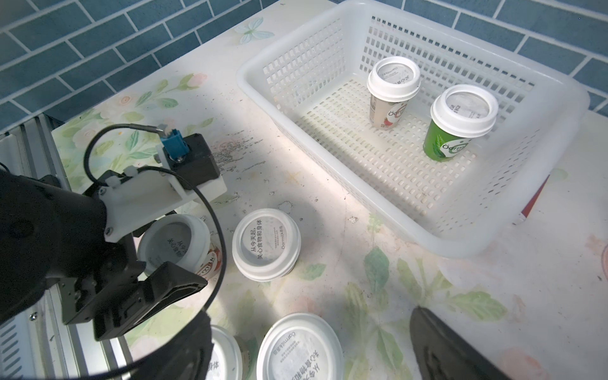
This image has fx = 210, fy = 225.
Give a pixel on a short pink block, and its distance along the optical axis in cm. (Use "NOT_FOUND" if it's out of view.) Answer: NOT_FOUND
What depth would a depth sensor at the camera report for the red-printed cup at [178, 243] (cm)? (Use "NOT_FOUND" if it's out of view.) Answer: 23.3
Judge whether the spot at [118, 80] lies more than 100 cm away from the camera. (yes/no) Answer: No.
